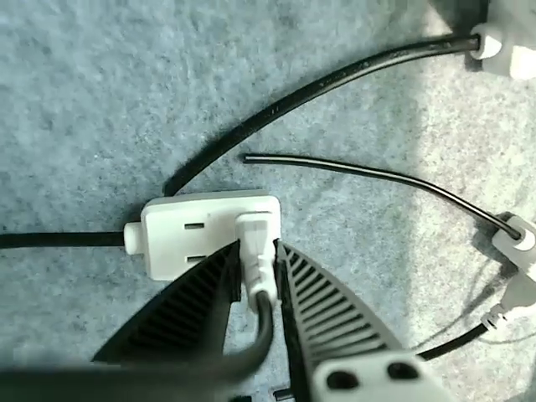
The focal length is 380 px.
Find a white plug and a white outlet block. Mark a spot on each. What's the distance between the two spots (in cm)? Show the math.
White plug: pixel (507, 52), depth ≈ 13.5 cm
White outlet block: pixel (181, 229), depth ≈ 14.0 cm
Offset across the image ≈ 13.4 cm
Depth offset = 14.0 − 13.5 = 0.5 cm
Total distance = √(offset across the image² + depth offset²) = √(13.4² + 0.5²) = 13.4 cm
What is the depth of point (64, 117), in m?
0.125
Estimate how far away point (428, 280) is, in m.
0.201
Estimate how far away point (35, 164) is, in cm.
13.0
